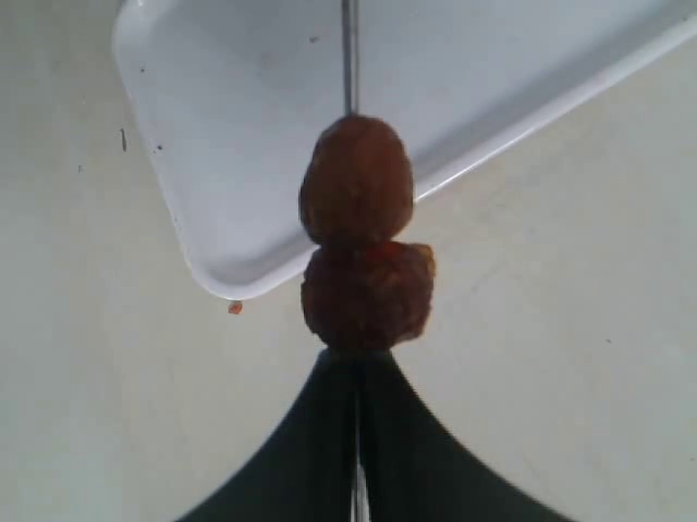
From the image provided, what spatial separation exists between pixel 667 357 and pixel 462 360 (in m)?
0.07

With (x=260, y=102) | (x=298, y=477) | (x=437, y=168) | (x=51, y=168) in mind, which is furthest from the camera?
(x=51, y=168)

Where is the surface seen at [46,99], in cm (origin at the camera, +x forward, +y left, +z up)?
(31.9, 17.7, 8.3)

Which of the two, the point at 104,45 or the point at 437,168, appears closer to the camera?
the point at 437,168

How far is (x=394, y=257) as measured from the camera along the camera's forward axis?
0.10 m

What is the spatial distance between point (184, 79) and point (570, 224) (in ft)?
0.66

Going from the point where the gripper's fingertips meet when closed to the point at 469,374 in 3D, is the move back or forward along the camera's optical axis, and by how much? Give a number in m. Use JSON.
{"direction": "forward", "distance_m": 0.078}

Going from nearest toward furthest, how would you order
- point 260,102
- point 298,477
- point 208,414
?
1. point 298,477
2. point 208,414
3. point 260,102

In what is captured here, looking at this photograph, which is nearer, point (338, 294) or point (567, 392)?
point (338, 294)

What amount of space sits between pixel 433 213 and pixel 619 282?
0.230ft

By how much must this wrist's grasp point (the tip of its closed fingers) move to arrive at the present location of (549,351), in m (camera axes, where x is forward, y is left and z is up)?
(0.069, -0.070, -0.006)

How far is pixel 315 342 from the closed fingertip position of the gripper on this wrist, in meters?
0.10

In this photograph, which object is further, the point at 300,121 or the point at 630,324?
the point at 300,121

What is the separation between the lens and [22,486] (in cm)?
26.7

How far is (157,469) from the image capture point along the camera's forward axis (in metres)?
0.24

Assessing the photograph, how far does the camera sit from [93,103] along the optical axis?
0.30 m

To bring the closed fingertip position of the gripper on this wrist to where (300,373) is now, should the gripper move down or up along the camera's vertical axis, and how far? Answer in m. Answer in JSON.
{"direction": "down", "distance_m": 0.022}

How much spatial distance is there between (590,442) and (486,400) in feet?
0.12

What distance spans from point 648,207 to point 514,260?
0.05m

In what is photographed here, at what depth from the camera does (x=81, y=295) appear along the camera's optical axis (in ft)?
0.91

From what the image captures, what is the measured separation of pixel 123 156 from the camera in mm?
286

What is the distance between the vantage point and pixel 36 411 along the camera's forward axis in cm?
27.3

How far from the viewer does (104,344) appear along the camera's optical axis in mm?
265

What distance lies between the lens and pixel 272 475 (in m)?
0.07

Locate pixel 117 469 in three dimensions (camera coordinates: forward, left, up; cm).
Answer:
(24.8, 10.5, -10.5)

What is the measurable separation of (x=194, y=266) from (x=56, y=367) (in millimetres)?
96

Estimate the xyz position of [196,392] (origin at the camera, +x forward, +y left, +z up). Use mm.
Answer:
(240, 67, -68)
